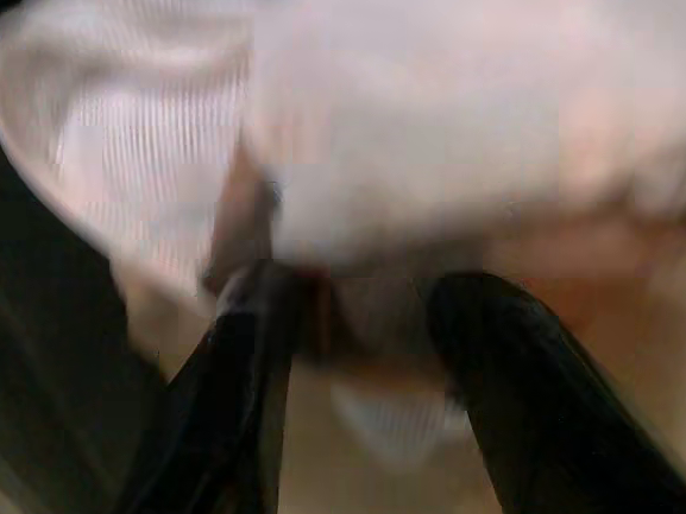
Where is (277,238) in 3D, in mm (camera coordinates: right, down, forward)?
(-13, -4, 98)

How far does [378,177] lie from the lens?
8.9cm

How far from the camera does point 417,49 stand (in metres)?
0.089

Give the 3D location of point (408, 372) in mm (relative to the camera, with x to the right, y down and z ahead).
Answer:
(14, 25, 106)

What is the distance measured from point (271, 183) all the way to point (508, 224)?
0.047 meters

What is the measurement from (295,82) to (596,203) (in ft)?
0.199

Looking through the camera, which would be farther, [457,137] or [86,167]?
[86,167]

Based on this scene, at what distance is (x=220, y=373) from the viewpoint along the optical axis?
64 millimetres

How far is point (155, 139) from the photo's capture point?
4.46 inches

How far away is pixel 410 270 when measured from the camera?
96 mm

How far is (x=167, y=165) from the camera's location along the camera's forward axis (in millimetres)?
114

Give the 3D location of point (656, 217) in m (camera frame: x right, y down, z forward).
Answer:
(0.058, -0.007, 0.090)

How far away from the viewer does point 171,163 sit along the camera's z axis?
4.47 inches

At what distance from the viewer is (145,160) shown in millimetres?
115

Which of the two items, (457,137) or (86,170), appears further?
(86,170)

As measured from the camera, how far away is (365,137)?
0.089 m

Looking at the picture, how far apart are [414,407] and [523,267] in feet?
0.137

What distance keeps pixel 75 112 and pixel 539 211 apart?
0.367 feet

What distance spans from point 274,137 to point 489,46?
0.143 feet

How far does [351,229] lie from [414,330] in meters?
0.026
